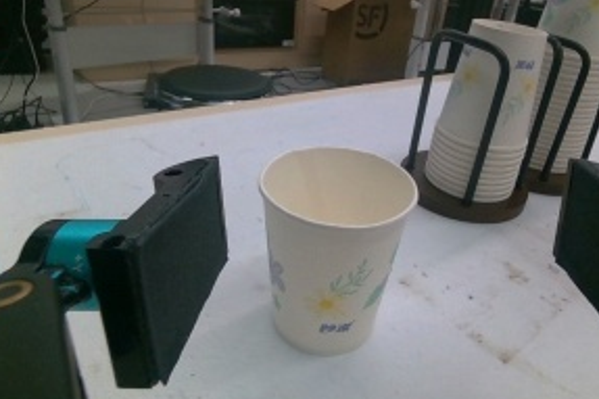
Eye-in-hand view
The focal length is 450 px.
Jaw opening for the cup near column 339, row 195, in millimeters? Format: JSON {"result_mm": 53}
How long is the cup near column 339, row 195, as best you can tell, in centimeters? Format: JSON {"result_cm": 9.7}
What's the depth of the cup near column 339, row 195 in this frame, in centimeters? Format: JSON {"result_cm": 23.2}
